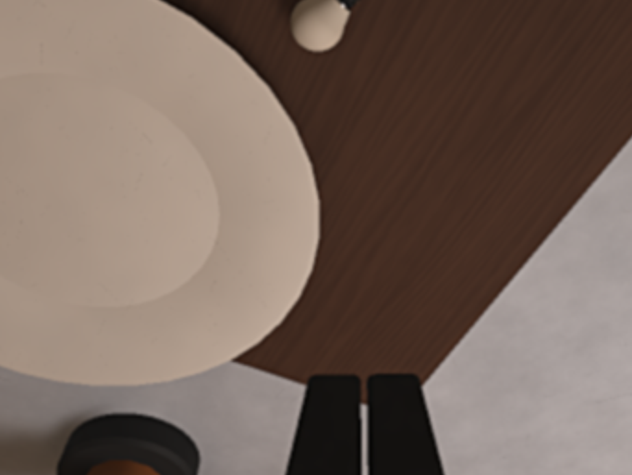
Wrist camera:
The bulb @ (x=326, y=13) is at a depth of 251 mm.
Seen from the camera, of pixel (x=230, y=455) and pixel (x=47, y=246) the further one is pixel (x=230, y=455).
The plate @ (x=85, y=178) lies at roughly 320 mm from the camera.
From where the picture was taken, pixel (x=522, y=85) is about 286 mm away.
